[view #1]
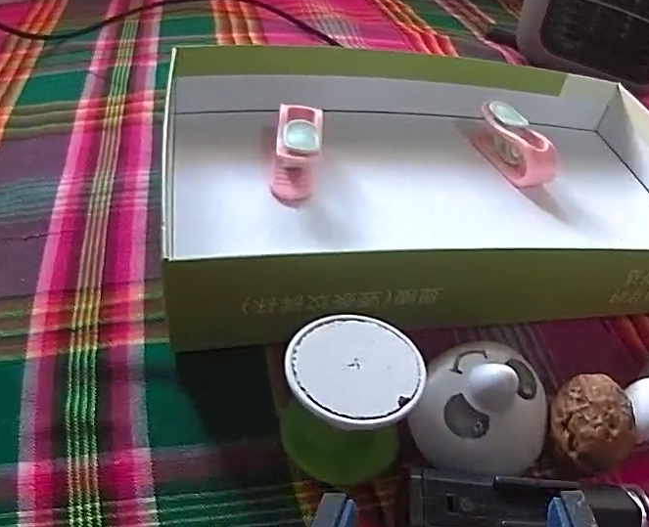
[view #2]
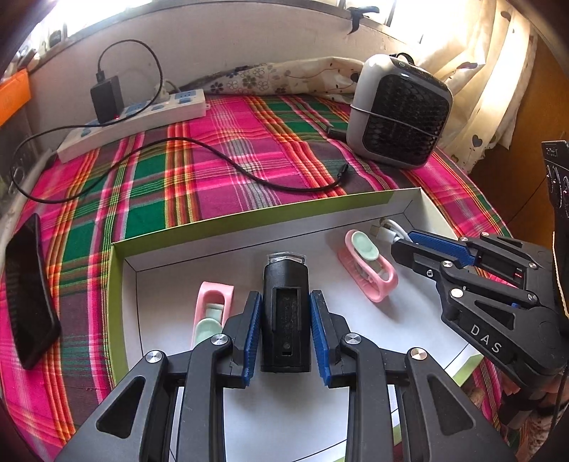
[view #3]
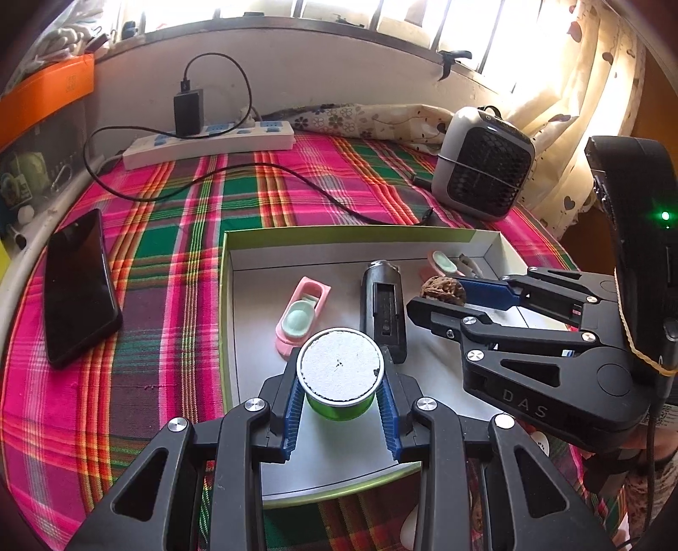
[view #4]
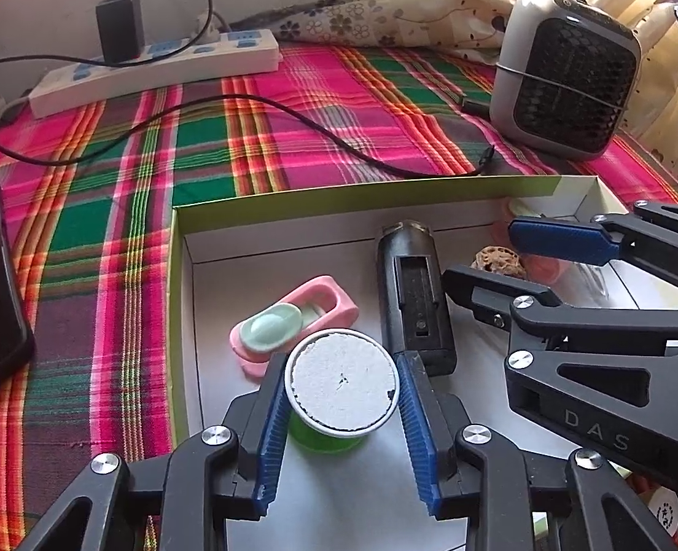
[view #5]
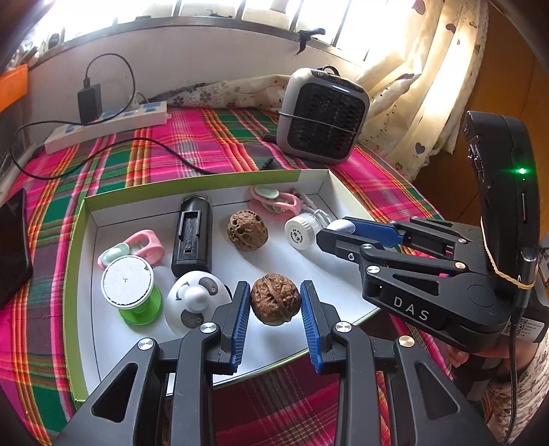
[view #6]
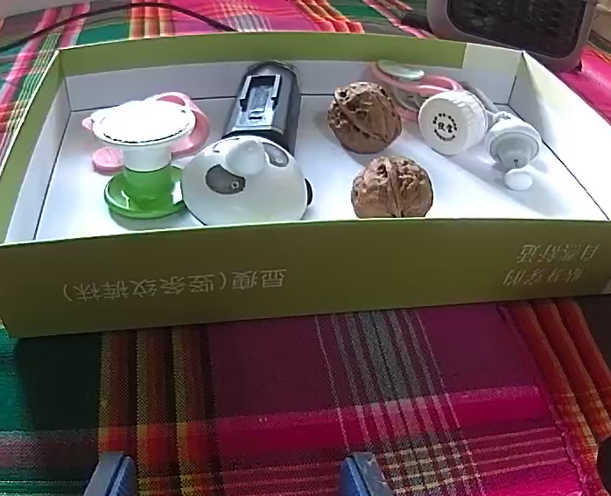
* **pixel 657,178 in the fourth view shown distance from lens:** 29.8 cm.
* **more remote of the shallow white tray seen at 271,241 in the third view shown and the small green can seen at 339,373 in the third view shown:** The shallow white tray.
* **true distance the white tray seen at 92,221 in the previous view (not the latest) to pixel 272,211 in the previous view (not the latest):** 16.3 cm.
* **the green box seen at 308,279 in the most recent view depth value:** 14.6 cm.
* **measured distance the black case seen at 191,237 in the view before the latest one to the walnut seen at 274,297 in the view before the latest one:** 7.1 cm.
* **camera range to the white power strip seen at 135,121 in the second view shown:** 21.6 cm.
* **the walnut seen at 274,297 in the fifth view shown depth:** 10.7 cm.
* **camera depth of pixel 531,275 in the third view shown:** 14.2 cm.
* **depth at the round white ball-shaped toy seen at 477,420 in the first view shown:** 14.9 cm.
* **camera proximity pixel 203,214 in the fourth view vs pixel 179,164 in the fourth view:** Pixel 203,214 in the fourth view.
